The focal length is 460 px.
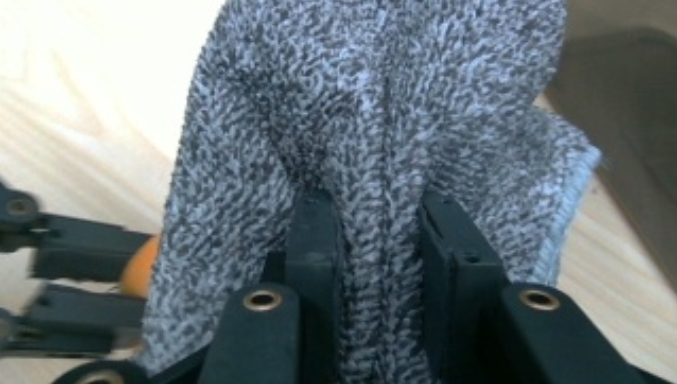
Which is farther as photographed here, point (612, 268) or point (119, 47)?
point (119, 47)

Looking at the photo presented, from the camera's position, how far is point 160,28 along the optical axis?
27.4 cm

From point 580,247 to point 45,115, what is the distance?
28.3 centimetres

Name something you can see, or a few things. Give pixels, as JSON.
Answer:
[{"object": "grey knit", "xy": [383, 71]}]

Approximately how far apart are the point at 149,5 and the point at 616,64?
26.3cm

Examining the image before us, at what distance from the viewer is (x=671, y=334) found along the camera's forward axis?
21.6 cm

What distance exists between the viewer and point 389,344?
8.4cm

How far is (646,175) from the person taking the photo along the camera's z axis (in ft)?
0.789

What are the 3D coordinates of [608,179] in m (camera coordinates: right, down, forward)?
(0.148, -0.007, 0.255)

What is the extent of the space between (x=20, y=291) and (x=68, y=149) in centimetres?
7.3

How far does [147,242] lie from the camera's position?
14.2cm

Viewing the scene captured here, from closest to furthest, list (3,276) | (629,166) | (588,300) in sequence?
1. (3,276)
2. (588,300)
3. (629,166)

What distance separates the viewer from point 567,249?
23.2 cm

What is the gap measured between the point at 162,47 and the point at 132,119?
5.3cm

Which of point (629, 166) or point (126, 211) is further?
point (629, 166)

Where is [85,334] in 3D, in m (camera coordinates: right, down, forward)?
(-0.068, 0.038, 0.122)

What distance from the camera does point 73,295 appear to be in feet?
0.400

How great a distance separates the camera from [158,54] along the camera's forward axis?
0.867 ft
